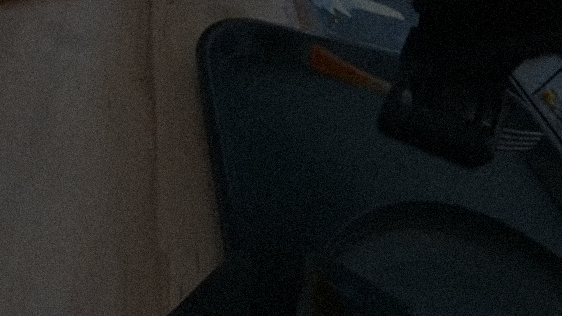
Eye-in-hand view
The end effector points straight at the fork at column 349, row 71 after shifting 89 millimeters right and 8 millimeters up.
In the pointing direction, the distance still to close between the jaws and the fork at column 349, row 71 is 336 millimeters.
